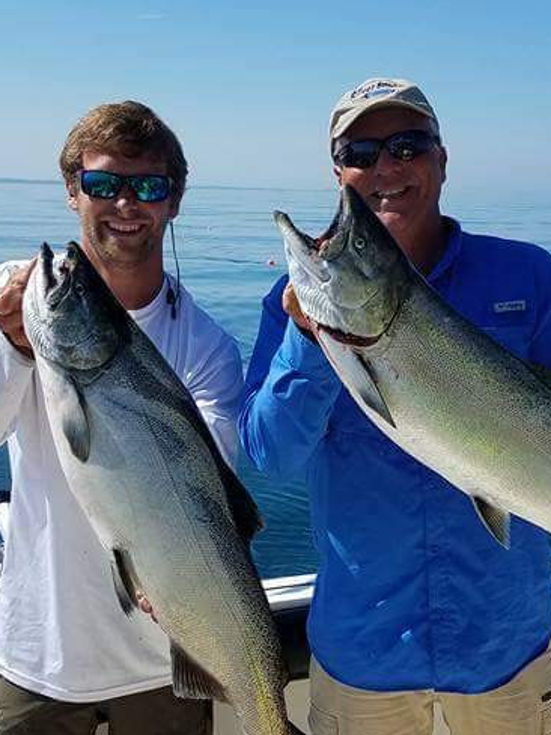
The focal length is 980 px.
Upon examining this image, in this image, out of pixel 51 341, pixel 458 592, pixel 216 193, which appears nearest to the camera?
pixel 51 341

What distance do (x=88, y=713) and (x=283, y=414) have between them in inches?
42.2

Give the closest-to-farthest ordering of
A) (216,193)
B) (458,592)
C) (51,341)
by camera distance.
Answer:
(51,341) < (458,592) < (216,193)

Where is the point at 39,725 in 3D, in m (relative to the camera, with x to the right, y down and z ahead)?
(-0.66, 1.00, 2.71)

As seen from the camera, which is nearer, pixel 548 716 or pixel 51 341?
pixel 51 341

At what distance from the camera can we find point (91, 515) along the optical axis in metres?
2.28

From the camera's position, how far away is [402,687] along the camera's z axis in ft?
8.89

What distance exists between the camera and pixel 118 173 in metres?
2.72

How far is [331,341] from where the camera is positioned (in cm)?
226

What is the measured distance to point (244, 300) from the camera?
18097 millimetres

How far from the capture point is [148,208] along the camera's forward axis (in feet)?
9.11

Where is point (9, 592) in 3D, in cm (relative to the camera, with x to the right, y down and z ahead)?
(-75, 64, 279)

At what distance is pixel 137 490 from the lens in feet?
7.25

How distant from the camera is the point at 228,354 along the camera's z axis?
2983 mm

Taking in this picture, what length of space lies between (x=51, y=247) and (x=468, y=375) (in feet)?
3.28

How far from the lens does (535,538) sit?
2802 millimetres

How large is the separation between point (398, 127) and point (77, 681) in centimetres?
176

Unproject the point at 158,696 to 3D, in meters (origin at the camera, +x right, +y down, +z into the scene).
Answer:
(-0.34, 0.97, 2.84)

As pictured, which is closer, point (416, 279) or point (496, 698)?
point (416, 279)

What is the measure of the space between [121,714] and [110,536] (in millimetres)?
862

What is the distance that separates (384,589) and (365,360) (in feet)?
2.57

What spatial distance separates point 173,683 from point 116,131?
1458mm
